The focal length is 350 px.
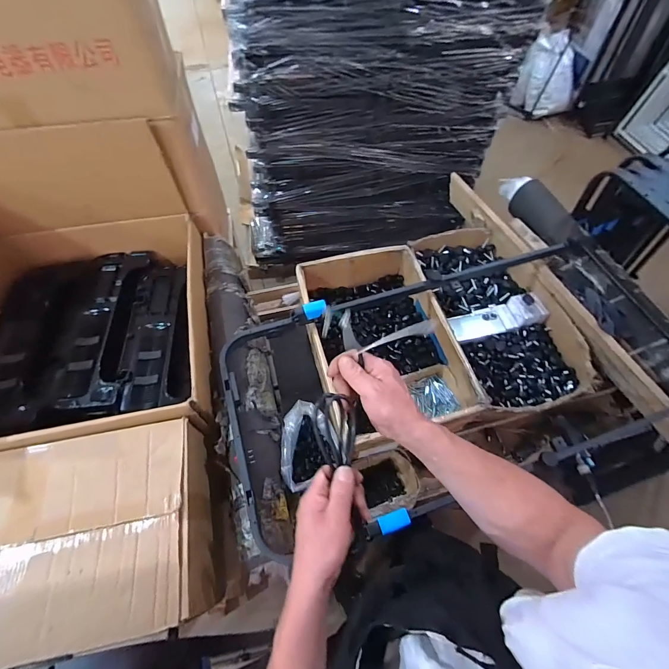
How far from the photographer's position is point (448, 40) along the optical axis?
1.21 meters

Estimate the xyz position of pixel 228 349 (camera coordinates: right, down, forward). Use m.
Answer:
(-0.241, 0.033, 0.798)

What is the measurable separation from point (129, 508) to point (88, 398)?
28.5 cm

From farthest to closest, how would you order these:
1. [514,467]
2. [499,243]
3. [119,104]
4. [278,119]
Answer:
[278,119]
[499,243]
[119,104]
[514,467]

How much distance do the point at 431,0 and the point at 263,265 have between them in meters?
1.28

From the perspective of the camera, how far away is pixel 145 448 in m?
0.68

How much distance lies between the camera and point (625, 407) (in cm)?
100.2

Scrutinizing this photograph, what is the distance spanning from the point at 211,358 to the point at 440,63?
129.9cm

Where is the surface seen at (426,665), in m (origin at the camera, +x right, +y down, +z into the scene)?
(0.085, 0.303, 0.322)

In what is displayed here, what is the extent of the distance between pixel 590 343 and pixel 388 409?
77.9 centimetres

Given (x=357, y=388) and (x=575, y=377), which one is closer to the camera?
(x=357, y=388)

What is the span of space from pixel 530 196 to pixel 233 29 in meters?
1.08

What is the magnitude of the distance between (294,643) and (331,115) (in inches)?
59.54

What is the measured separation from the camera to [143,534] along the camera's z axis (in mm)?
612

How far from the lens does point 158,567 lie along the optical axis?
1.909ft

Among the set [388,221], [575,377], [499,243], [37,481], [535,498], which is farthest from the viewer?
[388,221]

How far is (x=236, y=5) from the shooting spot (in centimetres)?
105.0

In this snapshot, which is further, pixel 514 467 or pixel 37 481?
pixel 37 481

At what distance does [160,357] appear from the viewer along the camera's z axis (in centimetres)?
89.4

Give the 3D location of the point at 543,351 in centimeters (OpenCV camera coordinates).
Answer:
(58.7, 4.7, 98.5)

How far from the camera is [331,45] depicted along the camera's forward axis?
3.785 ft

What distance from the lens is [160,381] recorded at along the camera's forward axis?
2.773ft

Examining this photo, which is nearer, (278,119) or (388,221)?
(278,119)
